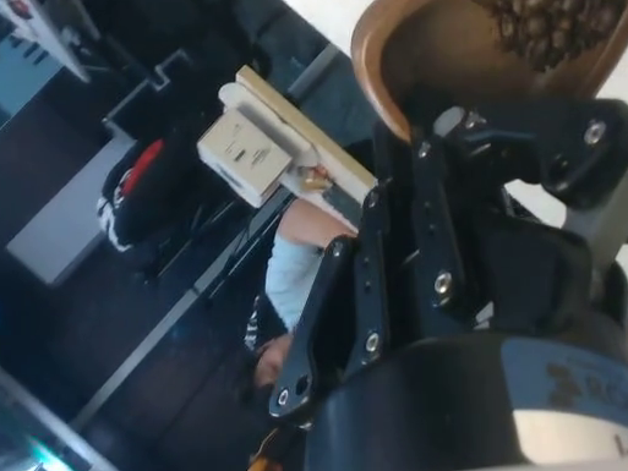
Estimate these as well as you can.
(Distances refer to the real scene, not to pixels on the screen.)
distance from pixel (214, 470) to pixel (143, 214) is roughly 2.04 m
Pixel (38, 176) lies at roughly 4.15 m from the camera.
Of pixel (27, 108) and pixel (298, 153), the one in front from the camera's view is pixel (298, 153).
